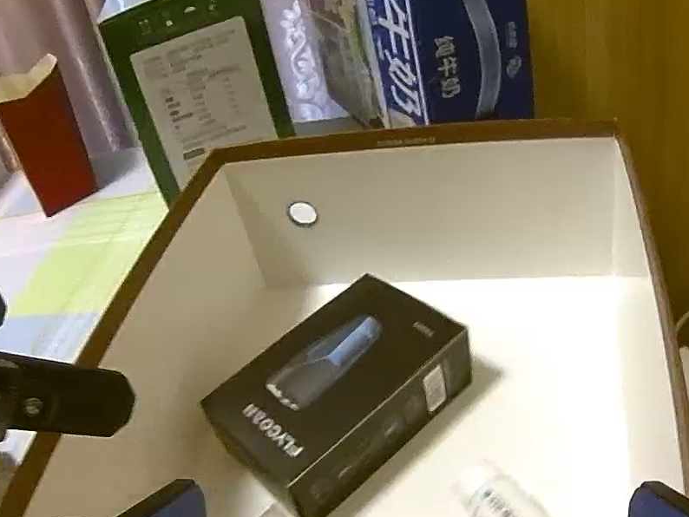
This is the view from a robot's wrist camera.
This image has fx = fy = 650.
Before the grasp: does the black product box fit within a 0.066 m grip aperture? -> No.
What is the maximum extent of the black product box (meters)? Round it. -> ~0.12 m.
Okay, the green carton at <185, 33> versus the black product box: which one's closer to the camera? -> The black product box.
